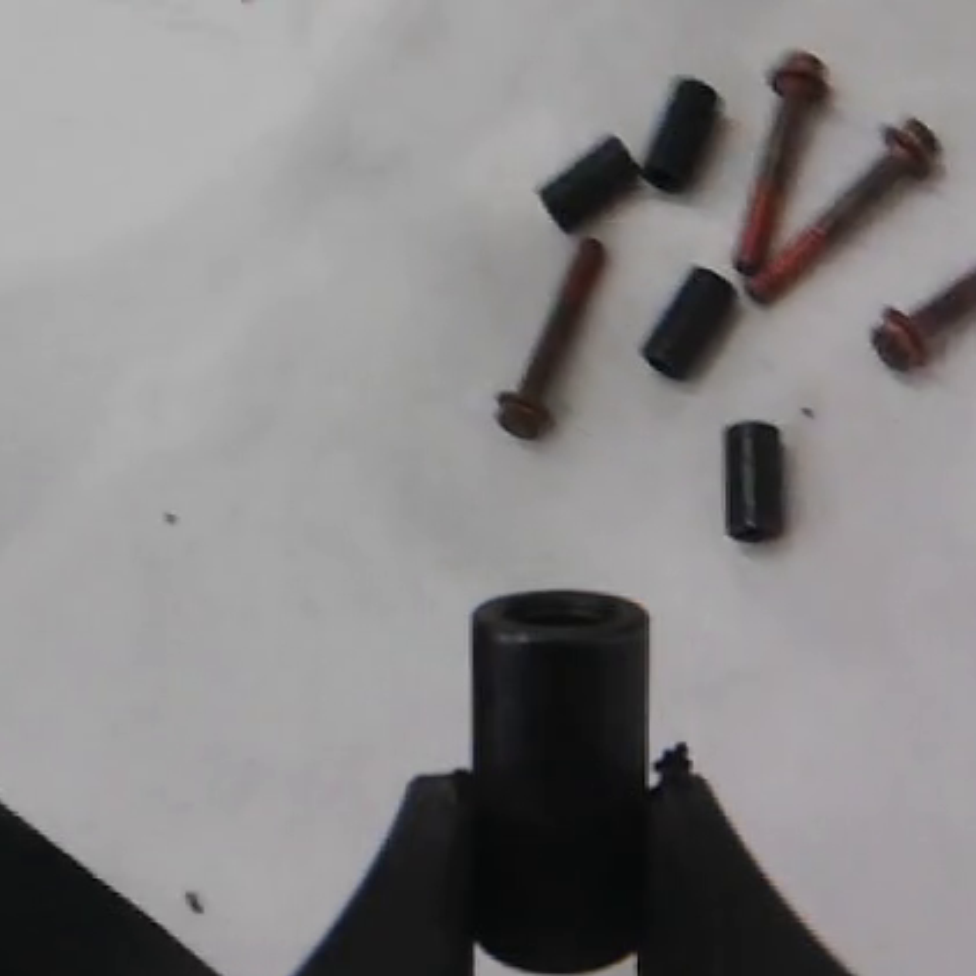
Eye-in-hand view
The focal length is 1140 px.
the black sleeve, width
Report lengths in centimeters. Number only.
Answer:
1.7
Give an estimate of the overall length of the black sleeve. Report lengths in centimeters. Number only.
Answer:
3.7
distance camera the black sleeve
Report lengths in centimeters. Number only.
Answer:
10.7
